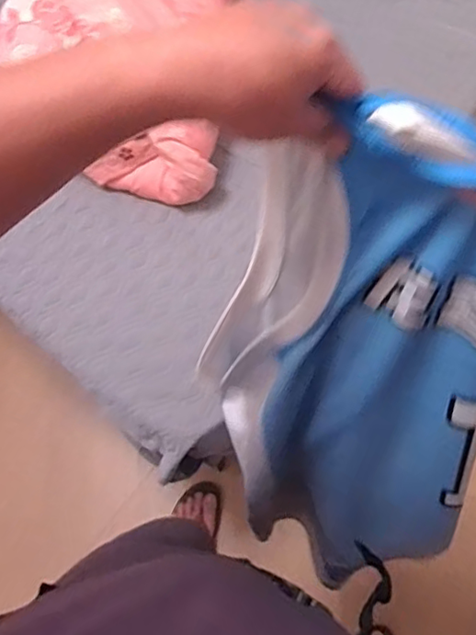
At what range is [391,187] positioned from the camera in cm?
35.7

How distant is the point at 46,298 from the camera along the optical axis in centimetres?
105.5

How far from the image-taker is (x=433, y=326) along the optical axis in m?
0.42

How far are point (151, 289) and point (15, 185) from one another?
2.450 ft

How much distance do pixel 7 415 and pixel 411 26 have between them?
4.691ft

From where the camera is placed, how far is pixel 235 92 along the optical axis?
0.930ft

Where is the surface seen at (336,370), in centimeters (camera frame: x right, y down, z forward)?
(9.0, 4.5, 51.2)

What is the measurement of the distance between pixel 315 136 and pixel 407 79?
3.458 feet

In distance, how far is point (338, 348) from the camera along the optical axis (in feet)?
1.60

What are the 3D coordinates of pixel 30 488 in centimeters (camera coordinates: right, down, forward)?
(-47.8, 38.6, 152.7)

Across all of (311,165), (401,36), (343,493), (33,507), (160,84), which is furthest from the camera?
(33,507)

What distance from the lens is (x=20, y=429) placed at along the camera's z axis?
5.263ft

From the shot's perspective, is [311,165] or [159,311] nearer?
[311,165]

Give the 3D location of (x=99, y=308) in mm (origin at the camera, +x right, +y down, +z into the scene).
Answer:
(-232, -25, 1028)

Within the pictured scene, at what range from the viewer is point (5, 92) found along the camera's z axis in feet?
0.87

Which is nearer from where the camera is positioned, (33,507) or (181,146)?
(181,146)

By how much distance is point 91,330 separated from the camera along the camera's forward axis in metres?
1.02

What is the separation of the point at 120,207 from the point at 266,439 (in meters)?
0.64

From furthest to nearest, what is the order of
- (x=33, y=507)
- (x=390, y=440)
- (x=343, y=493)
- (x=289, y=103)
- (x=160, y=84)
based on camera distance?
(x=33, y=507) → (x=343, y=493) → (x=390, y=440) → (x=289, y=103) → (x=160, y=84)

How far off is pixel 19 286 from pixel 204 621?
2.793ft

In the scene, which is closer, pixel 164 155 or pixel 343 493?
pixel 343 493

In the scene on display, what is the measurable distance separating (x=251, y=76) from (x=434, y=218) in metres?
0.16

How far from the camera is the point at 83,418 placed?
1591mm
